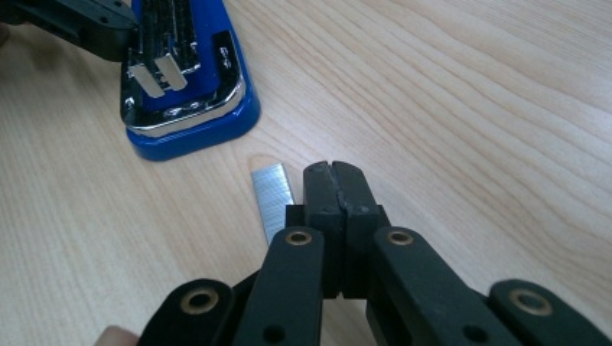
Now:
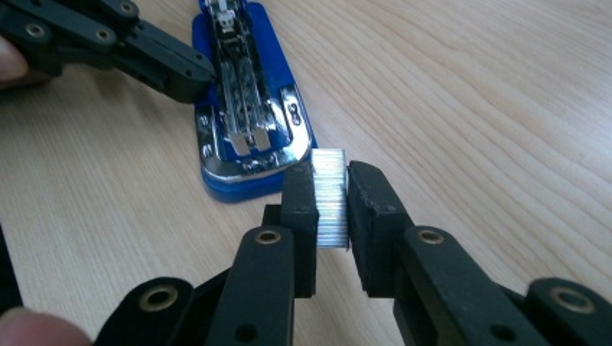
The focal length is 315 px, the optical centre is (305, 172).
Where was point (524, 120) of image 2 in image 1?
[492, 50]
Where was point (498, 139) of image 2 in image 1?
[461, 71]
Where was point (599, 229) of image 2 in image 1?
[581, 157]
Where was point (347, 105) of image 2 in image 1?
[293, 53]
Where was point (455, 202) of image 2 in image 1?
[410, 140]
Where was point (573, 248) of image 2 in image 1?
[551, 180]
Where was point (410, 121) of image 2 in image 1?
[362, 62]
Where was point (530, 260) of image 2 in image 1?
[499, 196]
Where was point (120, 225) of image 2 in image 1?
[40, 193]
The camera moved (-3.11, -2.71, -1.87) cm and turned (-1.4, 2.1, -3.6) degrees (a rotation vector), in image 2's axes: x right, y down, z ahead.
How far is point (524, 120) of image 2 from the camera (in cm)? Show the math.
Match in image 1: (492, 50)
Lens distortion: small
With the camera's turn undone = (492, 50) rotated by (1.4, -2.1, 3.6) degrees = (486, 55)
Disparity in y = 55 − 120 = -65 px
Pixels from centre = 55 − 172 = -117 px
Depth = (focal length × move down − pixels from centre × move ahead) / disparity = (315 × (-2.71) − (-117) × (-1.87)) / (-65) = (-853.65 − 218.79) / (-65) = -1072.44 / (-65) = 16.5 cm
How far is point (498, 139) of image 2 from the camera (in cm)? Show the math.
Match in image 1: (461, 71)
Lens distortion: small
With the camera's turn undone = (461, 71) rotated by (1.4, -2.1, 3.6) degrees = (454, 74)
Disparity in y = 74 − 139 = -65 px
Pixels from centre = 74 − 172 = -98 px
Depth = (focal length × move down − pixels from centre × move ahead) / disparity = (315 × (-2.71) − (-98) × (-1.87)) / (-65) = (-853.65 − 183.26) / (-65) = -1036.91 / (-65) = 16.0 cm
